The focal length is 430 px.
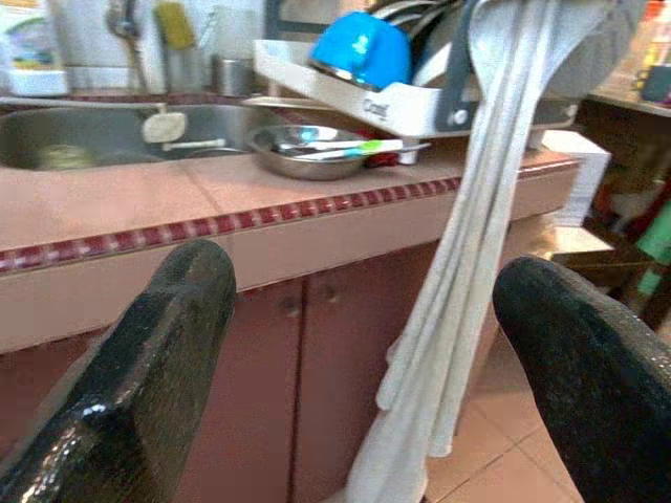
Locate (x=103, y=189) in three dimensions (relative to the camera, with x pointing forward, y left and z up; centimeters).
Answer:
(39.1, 21.8, 5.9)

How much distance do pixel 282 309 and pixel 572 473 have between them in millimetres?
455

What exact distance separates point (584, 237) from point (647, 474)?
3.647 ft

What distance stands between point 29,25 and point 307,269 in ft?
1.823

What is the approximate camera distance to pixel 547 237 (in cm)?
91.0

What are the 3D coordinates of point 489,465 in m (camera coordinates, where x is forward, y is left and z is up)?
(0.911, -0.327, -0.462)

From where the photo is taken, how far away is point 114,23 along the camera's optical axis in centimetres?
66.8

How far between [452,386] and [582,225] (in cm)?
71.3

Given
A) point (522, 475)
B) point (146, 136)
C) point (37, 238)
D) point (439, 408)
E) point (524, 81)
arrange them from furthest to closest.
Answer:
1. point (522, 475)
2. point (146, 136)
3. point (439, 408)
4. point (524, 81)
5. point (37, 238)

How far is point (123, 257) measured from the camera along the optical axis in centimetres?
31.8

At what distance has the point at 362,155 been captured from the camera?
1.475 ft

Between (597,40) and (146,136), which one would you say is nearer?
(597,40)

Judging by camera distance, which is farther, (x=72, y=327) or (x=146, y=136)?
(x=146, y=136)

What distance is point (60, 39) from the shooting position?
0.674 m

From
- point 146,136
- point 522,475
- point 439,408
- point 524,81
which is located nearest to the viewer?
point 524,81

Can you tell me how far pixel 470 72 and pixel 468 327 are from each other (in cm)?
31.3

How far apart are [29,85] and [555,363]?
0.788 m

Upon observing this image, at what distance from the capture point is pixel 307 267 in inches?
16.84

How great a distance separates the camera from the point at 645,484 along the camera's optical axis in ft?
0.200

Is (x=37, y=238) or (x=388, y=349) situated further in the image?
(x=388, y=349)

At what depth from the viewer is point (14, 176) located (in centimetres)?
39.9

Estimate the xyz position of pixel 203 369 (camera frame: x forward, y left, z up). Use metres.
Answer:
(0.080, 0.025, -0.022)

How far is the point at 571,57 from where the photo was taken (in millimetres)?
464
